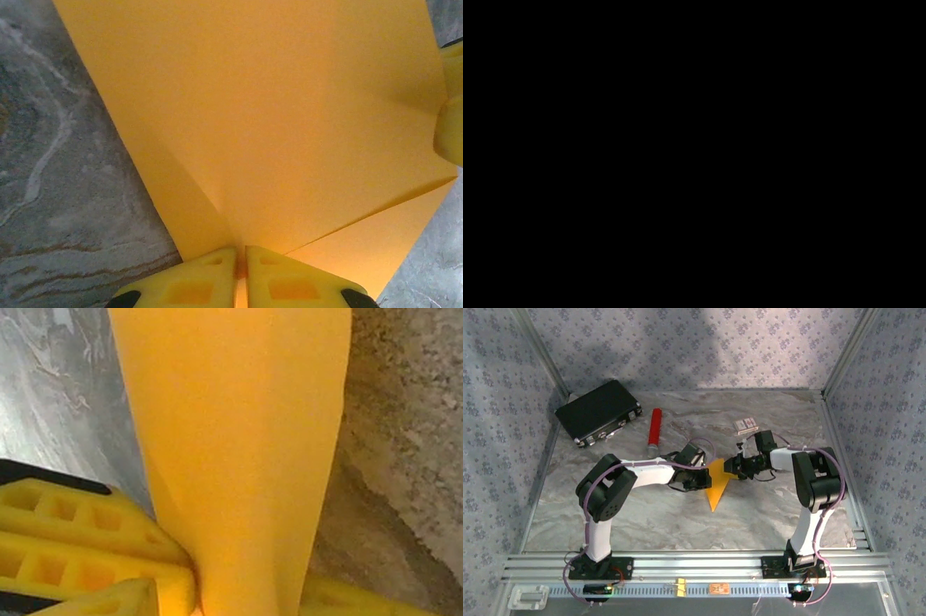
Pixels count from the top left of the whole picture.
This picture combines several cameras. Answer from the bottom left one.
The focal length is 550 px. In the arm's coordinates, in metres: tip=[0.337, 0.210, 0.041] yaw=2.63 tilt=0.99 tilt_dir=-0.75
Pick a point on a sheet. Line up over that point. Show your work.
Sheet: at (241, 422)
Going straight down, the gripper lands at: (304, 565)
Offset right in the image ≈ -0.024 m
Offset up in the image ≈ 0.022 m
Image right, in the arm's axes = (cos(yaw), sin(yaw)) = (cos(2.63), sin(2.63)) = (-0.872, 0.490)
Image up, in the arm's axes = (-sin(yaw), cos(yaw)) = (-0.490, -0.872)
Move = offset right * image right + offset up * image up = -0.024 * (-0.872, 0.490) + 0.022 * (-0.490, -0.872) = (0.010, -0.031) m
New position = tip + move = (0.337, 0.210) + (0.010, -0.031) = (0.347, 0.179) m
Distance to move = sqrt(0.010^2 + (-0.031)^2) = 0.033 m
Lined up already (within 0.02 m)? 0.033 >= 0.02, so no
